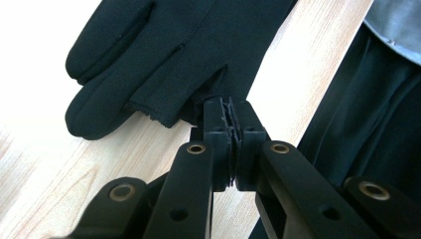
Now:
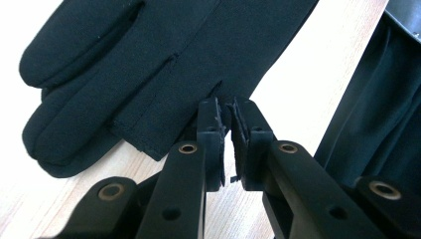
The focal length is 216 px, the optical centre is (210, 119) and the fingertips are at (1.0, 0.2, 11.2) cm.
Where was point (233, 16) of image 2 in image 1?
[232, 6]
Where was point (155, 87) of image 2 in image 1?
[165, 71]
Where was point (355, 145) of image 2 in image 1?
[339, 146]
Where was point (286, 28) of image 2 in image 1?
[276, 17]
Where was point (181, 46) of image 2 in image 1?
[187, 36]
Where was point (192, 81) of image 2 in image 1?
[197, 65]
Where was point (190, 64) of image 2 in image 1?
[195, 51]
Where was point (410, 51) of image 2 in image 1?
[387, 59]
